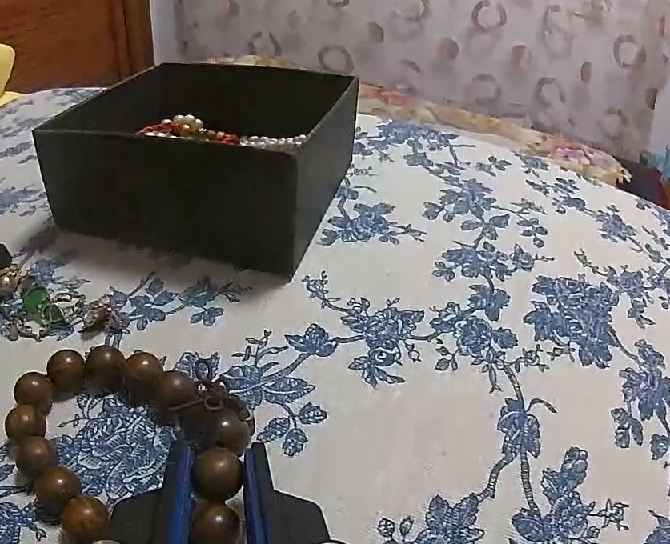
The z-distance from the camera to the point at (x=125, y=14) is 1.214m.
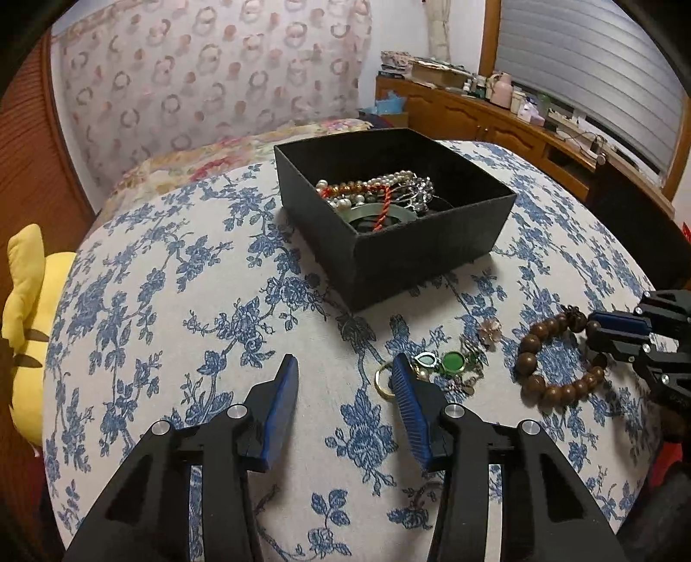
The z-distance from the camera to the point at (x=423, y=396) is 0.088m.
